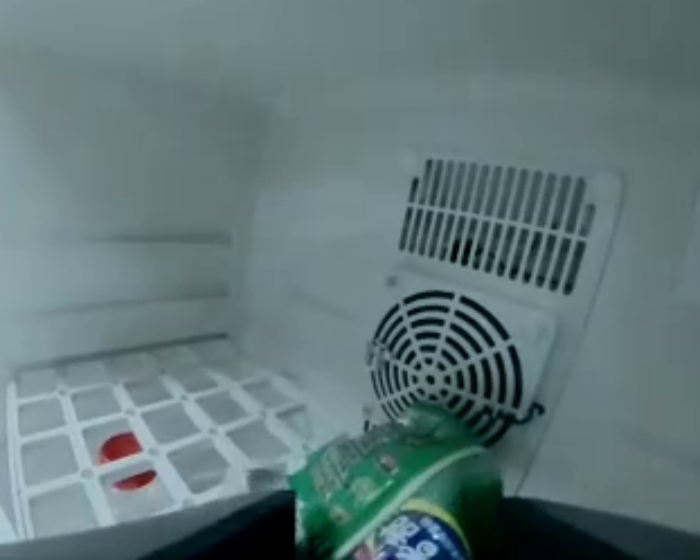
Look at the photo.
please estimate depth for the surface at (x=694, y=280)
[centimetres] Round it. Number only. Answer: 8
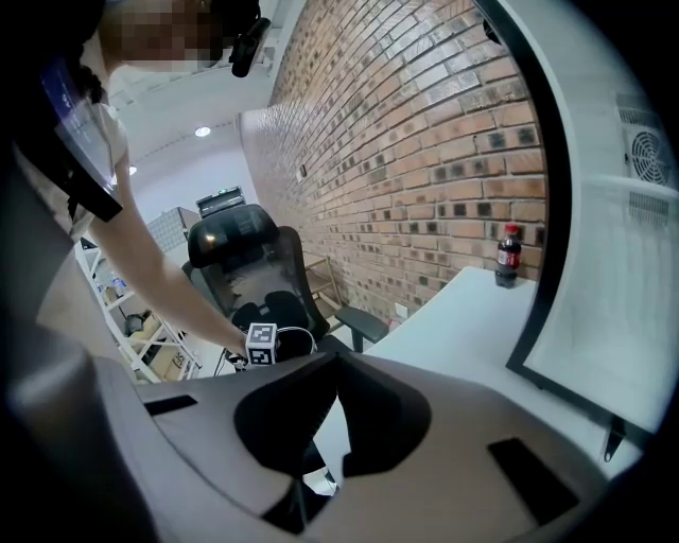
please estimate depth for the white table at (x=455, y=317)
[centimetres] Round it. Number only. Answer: 29
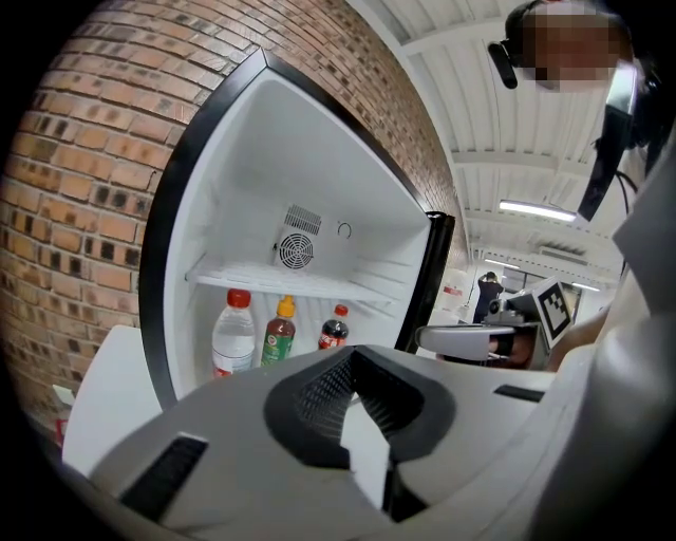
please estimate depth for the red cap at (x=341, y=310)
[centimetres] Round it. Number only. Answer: 33
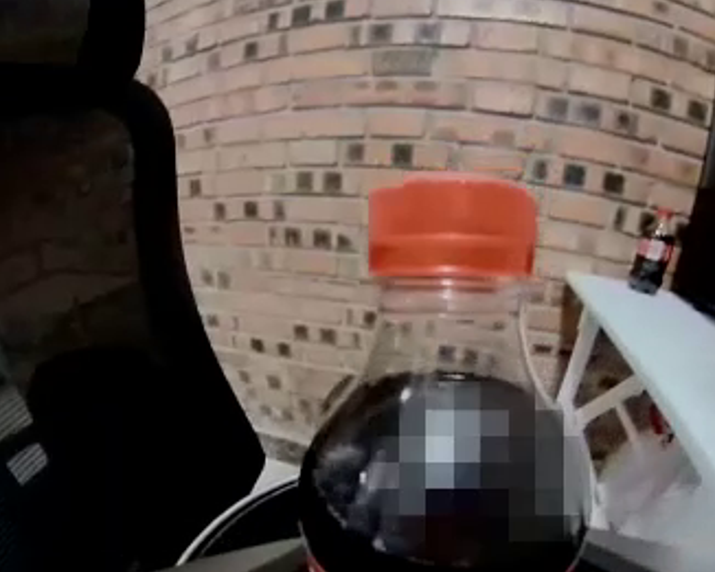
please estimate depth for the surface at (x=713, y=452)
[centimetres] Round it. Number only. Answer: 12
